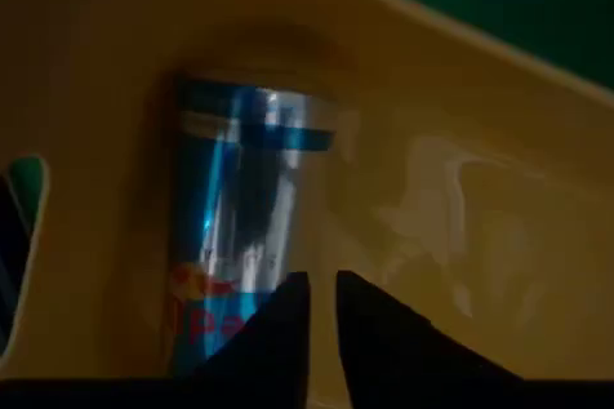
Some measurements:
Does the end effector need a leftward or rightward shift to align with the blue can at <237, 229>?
left
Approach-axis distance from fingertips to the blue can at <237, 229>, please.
around 0.028 meters
